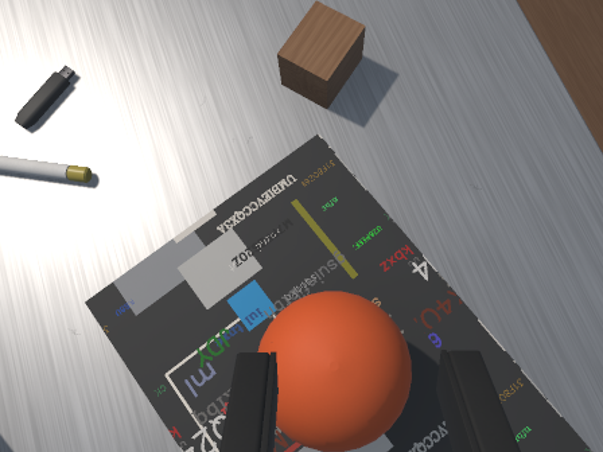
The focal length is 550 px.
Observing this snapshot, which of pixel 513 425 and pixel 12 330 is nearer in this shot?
pixel 513 425

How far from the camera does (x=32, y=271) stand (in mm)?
310

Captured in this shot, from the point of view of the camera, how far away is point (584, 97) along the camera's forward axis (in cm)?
127.9

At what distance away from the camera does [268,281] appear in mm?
284

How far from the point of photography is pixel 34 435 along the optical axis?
0.28m

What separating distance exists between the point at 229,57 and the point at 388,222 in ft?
0.48

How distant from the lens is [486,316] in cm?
29.1

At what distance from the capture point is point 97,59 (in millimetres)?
346

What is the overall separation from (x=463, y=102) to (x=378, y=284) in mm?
127

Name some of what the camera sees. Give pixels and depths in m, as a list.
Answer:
- book [283, 261]: 0.286 m
- ball [338, 370]: 0.205 m
- block [321, 54]: 0.303 m
- plug [45, 97]: 0.332 m
- pen [0, 163]: 0.319 m

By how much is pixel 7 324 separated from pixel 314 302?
0.599 ft

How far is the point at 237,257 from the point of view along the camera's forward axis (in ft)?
0.94

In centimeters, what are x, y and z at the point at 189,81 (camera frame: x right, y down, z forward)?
(-6.9, -8.9, 33.9)

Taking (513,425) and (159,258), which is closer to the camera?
(513,425)

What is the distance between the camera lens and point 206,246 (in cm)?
29.0

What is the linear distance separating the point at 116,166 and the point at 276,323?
15.7 cm

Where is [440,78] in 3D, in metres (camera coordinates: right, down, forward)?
(0.084, -0.089, 0.332)

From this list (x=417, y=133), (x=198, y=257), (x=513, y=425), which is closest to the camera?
(x=513, y=425)
